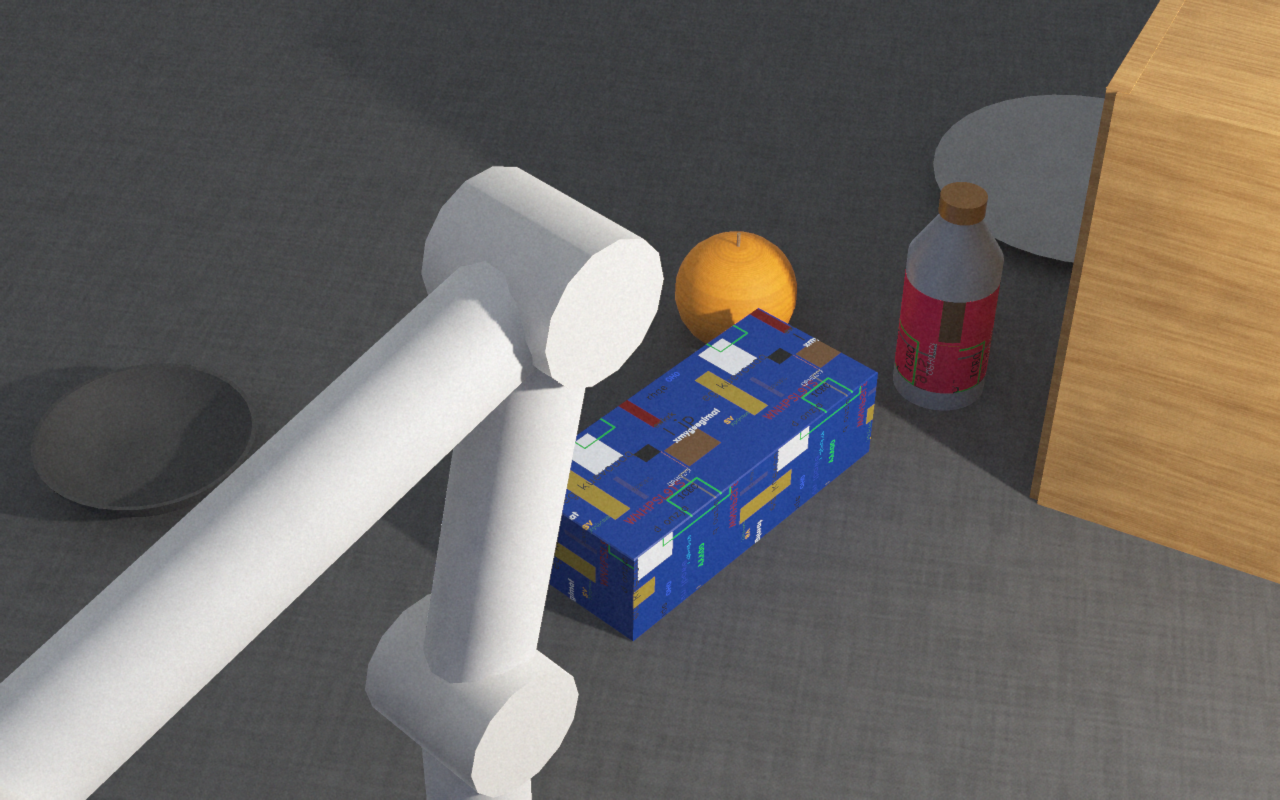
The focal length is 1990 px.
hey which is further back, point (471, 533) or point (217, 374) Point (217, 374).
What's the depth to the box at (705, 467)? 1.2m.
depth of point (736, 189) 1.5m.
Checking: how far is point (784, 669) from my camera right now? 1.2m.
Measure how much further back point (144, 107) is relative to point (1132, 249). 0.5m.
